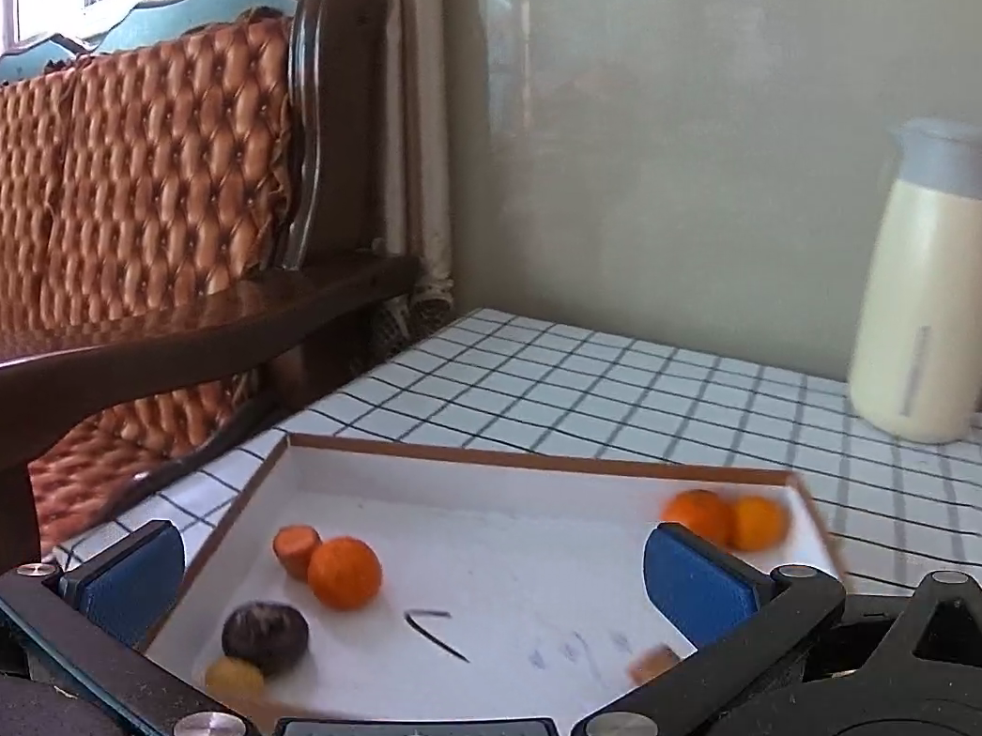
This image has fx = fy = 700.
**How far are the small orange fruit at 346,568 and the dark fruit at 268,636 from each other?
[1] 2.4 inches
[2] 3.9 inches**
[1] 2.4 inches

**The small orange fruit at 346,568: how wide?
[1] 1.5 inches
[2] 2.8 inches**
[1] 1.5 inches

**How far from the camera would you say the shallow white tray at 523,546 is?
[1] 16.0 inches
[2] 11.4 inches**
[1] 16.0 inches

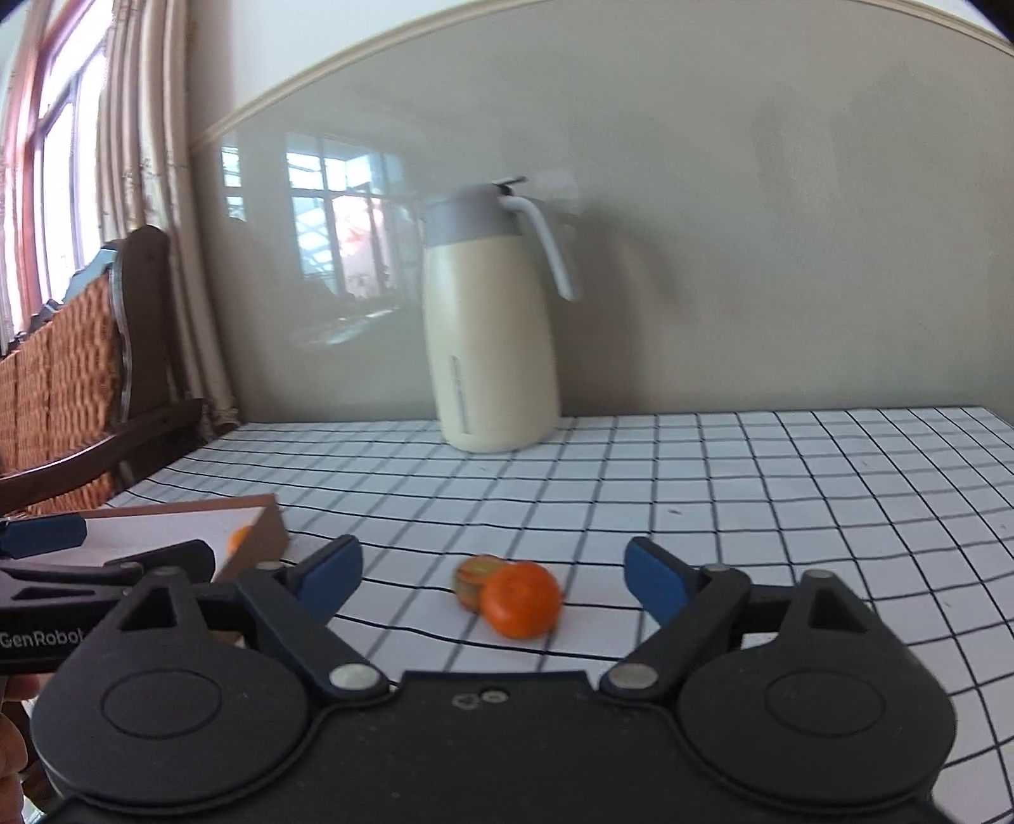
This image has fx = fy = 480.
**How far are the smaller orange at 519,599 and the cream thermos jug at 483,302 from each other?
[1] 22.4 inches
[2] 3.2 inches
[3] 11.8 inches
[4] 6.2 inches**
[3] 11.8 inches

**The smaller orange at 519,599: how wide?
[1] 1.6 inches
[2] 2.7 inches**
[1] 1.6 inches

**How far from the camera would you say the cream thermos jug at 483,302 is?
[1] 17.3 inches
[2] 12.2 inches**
[1] 17.3 inches

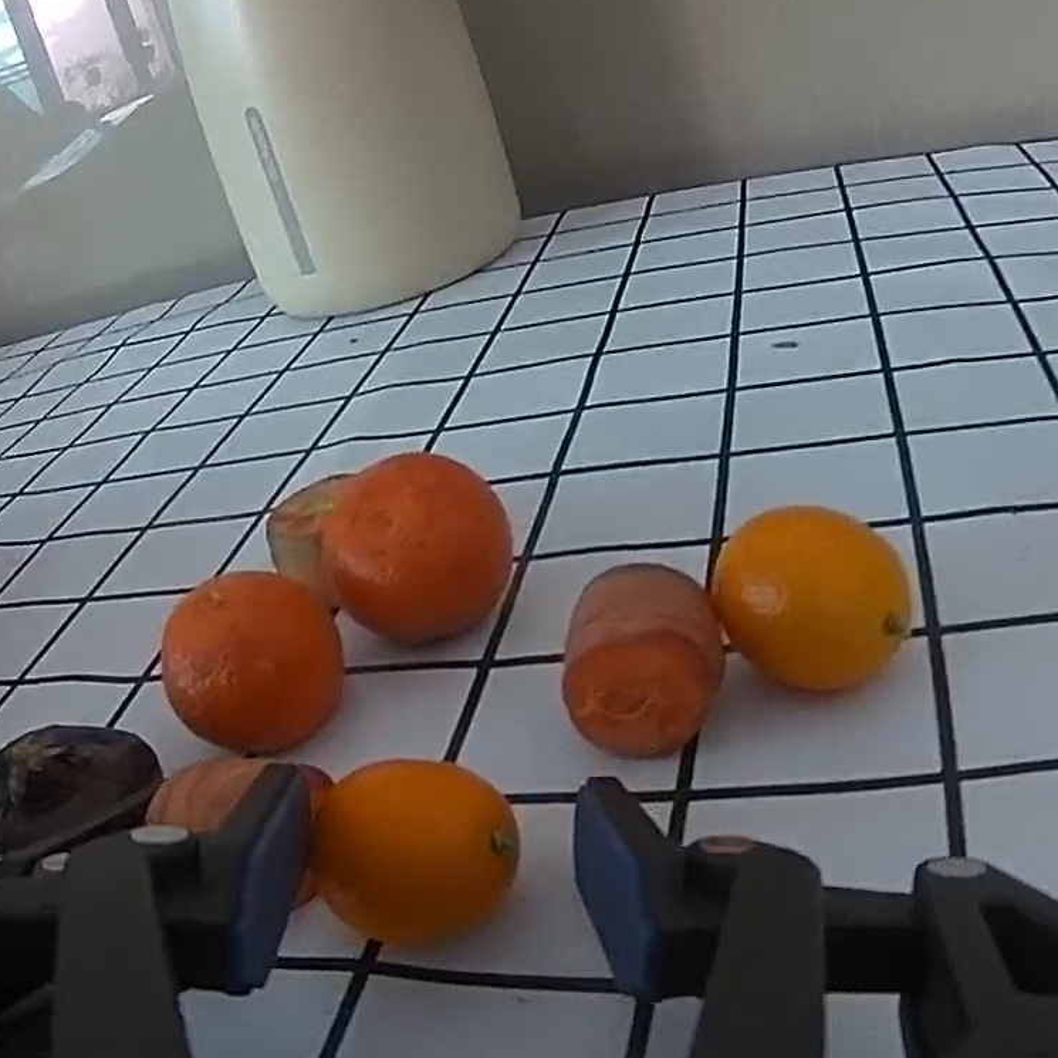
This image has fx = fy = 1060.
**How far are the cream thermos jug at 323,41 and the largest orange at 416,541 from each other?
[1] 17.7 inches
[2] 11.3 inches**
[2] 11.3 inches

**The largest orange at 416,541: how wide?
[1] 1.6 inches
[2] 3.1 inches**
[1] 1.6 inches

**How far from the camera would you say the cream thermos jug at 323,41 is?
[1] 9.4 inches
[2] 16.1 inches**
[2] 16.1 inches

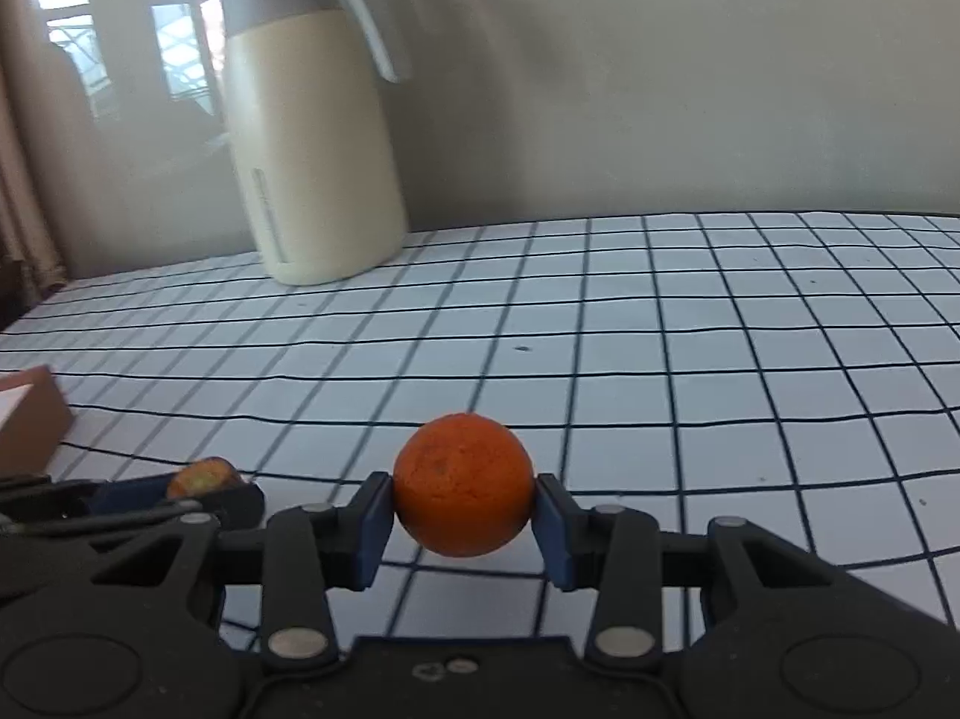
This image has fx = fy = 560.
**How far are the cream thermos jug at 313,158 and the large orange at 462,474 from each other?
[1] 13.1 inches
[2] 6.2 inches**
[1] 13.1 inches

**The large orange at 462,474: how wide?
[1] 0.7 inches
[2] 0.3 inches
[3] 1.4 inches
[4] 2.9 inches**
[3] 1.4 inches

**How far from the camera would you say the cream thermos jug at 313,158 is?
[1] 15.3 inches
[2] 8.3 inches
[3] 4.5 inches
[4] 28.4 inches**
[1] 15.3 inches

